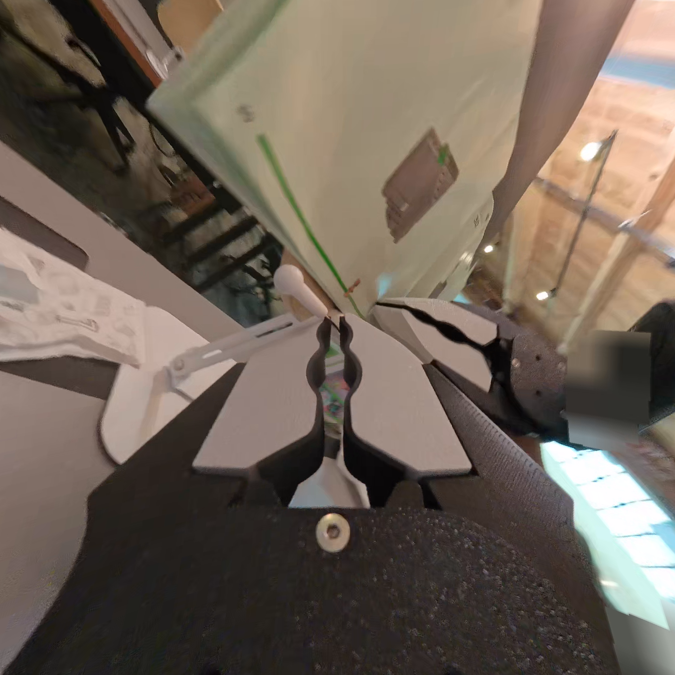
Is it the surface at 31,174 or the surface at 350,529 that's farther from the camera?
The surface at 31,174

Is it the surface at 606,136 or the surface at 556,162 that's farther from the camera?
The surface at 556,162

Is it the surface at 313,289 or the surface at 22,60 that's farther from the camera?
The surface at 22,60

The surface at 666,467 — depth?
12.1 feet

What distance separates the surface at 556,162 from the surface at 606,136?
2.0 feet

